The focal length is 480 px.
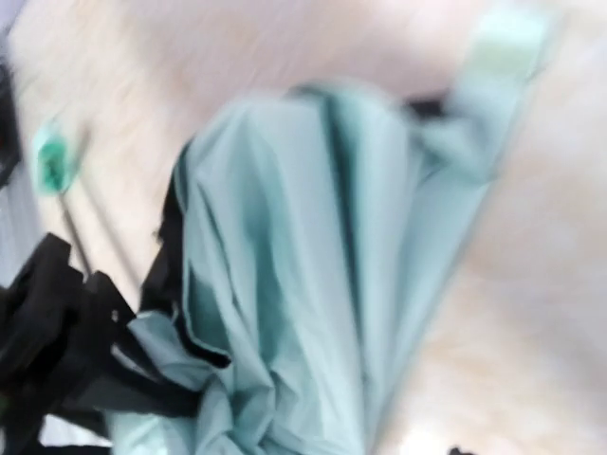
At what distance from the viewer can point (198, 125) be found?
0.294 m

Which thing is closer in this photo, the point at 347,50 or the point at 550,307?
the point at 550,307

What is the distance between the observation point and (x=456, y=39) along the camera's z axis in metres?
0.203

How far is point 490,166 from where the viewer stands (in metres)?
0.185

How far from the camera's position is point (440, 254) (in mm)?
186

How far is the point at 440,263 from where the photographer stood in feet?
0.610

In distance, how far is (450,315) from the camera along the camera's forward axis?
0.186 meters

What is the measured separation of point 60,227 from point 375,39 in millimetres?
292

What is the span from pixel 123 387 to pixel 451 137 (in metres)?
0.157

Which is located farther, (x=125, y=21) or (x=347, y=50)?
(x=125, y=21)

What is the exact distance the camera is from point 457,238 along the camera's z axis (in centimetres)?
18.7

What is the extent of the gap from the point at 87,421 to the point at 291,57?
221 mm

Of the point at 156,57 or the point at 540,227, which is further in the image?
the point at 156,57

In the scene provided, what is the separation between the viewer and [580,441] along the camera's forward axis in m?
0.149

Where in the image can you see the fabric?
(313, 265)

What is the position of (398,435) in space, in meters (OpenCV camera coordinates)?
(0.041, 0.085, 0.187)

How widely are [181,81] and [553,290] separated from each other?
26.0cm

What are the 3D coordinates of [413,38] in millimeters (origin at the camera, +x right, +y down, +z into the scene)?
(54, -89, 216)
